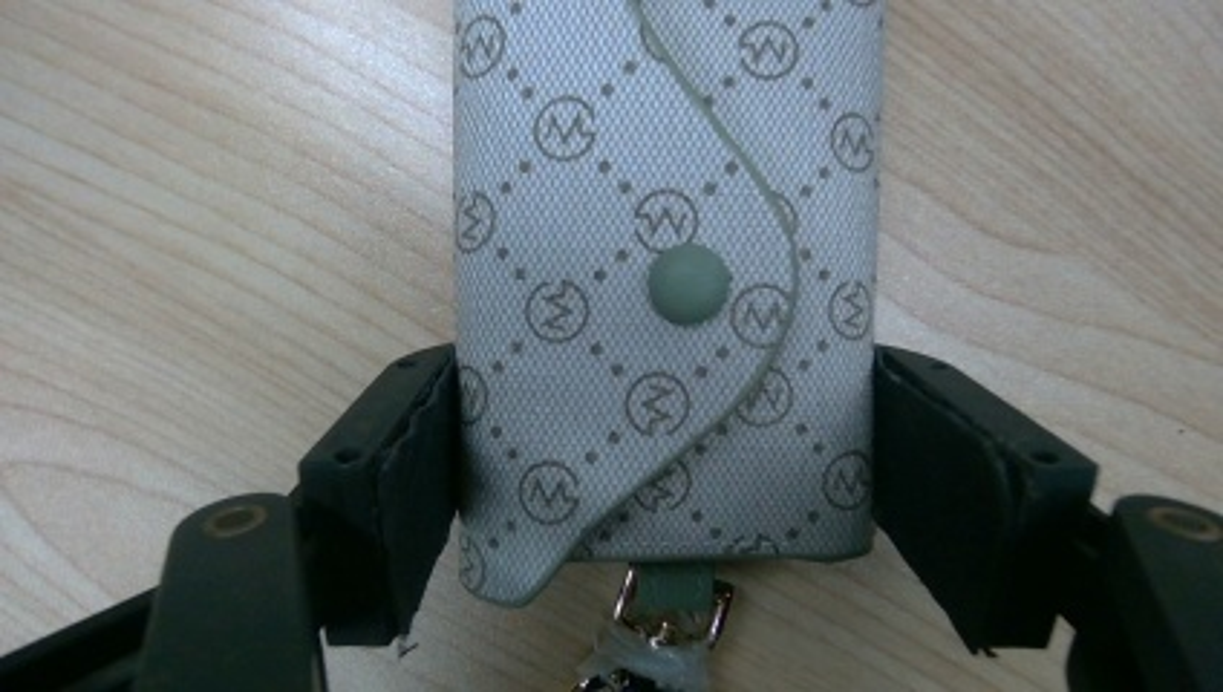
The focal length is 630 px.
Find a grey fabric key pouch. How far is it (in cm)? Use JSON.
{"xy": [664, 289], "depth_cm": 7.5}
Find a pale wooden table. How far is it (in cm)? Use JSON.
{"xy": [174, 185], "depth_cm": 10.9}
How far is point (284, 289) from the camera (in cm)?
11.0
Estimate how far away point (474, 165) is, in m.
0.077
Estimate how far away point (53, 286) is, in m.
0.110
